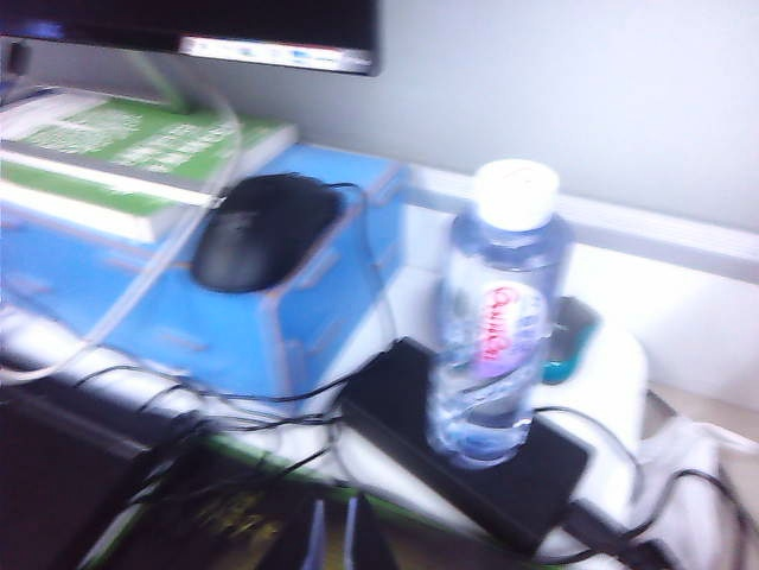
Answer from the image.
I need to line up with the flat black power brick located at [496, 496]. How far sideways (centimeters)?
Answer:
right 7.0 centimeters
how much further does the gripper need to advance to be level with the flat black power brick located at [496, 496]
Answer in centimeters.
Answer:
14.5 centimeters
